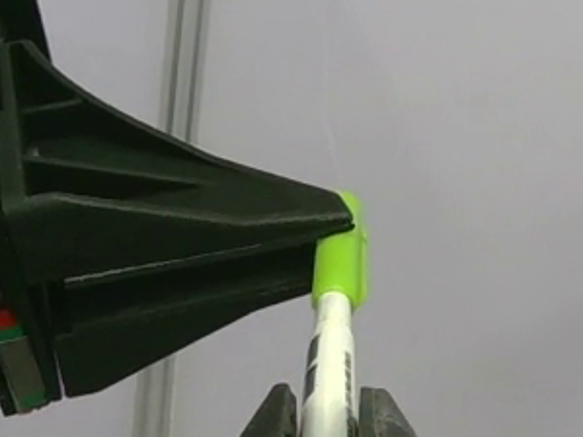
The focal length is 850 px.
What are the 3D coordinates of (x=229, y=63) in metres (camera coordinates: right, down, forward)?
(-0.064, -0.160, 0.909)

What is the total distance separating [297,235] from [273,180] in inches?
0.86

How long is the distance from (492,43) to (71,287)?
62.2cm

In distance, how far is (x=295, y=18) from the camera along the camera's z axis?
865 millimetres

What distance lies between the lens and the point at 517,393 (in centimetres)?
75.7

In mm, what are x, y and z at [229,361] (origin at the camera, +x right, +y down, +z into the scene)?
(-68, 159, 925)

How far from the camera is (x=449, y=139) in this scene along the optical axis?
785 millimetres

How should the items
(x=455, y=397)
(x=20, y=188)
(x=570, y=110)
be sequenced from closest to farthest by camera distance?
(x=20, y=188) → (x=570, y=110) → (x=455, y=397)

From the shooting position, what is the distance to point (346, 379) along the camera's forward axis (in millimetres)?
148

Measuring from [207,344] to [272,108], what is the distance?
0.268 metres

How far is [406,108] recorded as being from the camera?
80.6 centimetres

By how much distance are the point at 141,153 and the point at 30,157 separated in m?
0.035

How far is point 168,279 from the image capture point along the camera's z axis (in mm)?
214

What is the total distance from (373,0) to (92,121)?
0.619 meters

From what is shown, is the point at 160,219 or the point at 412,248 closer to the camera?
the point at 160,219

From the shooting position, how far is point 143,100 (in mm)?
903

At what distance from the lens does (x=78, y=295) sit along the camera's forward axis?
0.696ft

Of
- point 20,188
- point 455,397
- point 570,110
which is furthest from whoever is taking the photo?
point 455,397

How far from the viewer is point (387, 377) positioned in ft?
2.572

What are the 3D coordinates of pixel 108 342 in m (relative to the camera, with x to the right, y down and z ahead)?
(-0.046, 0.032, 0.215)

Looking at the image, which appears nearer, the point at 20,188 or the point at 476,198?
the point at 20,188

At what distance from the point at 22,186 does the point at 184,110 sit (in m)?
0.746
